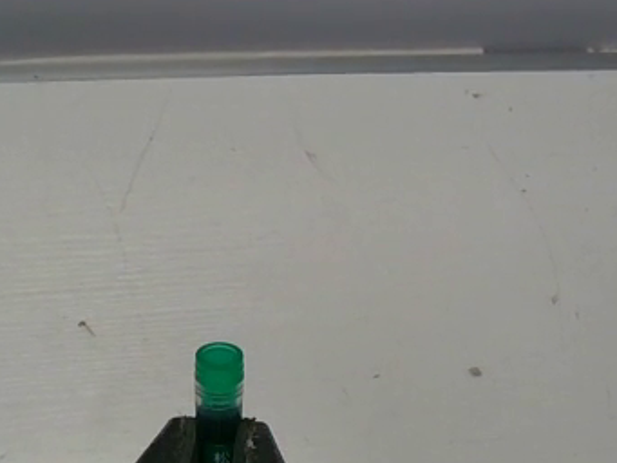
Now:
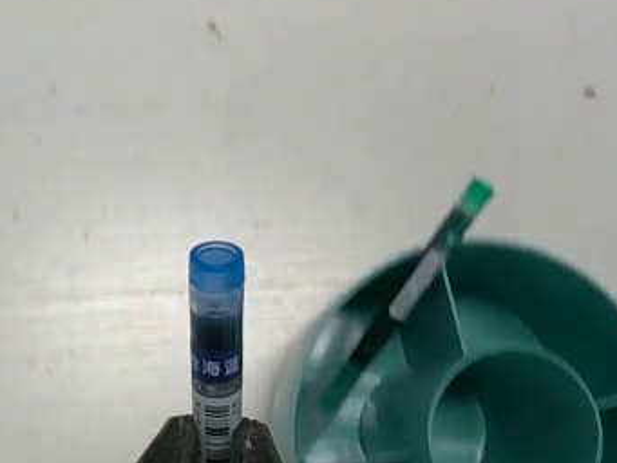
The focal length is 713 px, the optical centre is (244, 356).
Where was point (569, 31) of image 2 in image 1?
[446, 314]
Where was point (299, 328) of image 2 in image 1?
out of view
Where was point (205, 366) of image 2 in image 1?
moved
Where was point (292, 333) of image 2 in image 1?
out of view
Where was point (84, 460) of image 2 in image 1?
out of view
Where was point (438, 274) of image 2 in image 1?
out of view
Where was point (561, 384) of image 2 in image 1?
out of view
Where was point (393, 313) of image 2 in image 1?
out of view
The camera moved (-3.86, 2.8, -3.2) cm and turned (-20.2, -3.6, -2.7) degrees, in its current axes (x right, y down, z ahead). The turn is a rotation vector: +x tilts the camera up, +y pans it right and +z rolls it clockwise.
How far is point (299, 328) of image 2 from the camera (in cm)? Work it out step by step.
Match in image 1: out of view, so can't triangulate
Depth by eye ≈ 35.9 cm
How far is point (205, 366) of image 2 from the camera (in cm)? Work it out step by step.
Match in image 1: it moved, so can't triangulate
Depth by eye ≈ 12.9 cm
